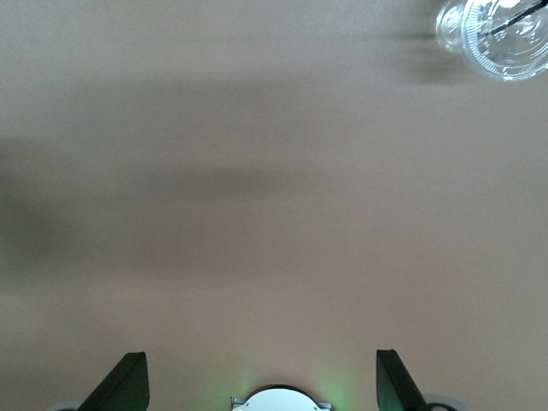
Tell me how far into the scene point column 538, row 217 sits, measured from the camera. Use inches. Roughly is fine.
21 inches

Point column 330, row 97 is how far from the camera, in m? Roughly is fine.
0.49 meters

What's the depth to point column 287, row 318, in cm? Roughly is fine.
63 centimeters

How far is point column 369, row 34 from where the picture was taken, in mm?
455 millimeters

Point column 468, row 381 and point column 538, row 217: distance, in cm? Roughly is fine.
32 centimeters

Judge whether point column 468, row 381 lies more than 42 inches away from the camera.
no

